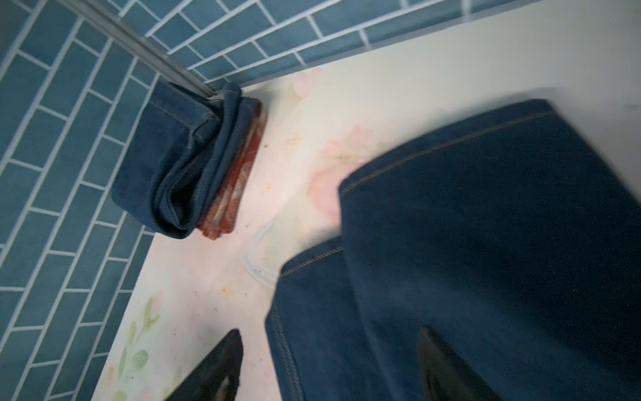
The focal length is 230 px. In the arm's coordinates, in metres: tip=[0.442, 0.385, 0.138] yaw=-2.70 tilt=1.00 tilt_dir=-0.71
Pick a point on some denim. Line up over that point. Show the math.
Denim: at (188, 138)
Going straight down, the gripper lands at: (395, 327)
Error right in the picture ≈ -0.255 m
Error up in the picture ≈ 0.232 m
Picture right, in the arm's axes = (cos(yaw), sin(yaw)) = (cos(-2.70), sin(-2.70)) = (-0.904, -0.427)
Picture up, in the arm's axes = (-sin(yaw), cos(yaw)) = (0.427, -0.904)
Move = error right × picture right + error up × picture up = -0.255 × (-0.904, -0.427) + 0.232 × (0.427, -0.904) = (0.330, -0.101) m
Target = tip + move = (0.442, 0.385) + (0.330, -0.101) = (0.772, 0.284) m
Length of the move = √(0.330² + (-0.101)²) = 0.345 m
Lined up to begin with (within 0.02 m)? 0.345 ≥ 0.02, so no
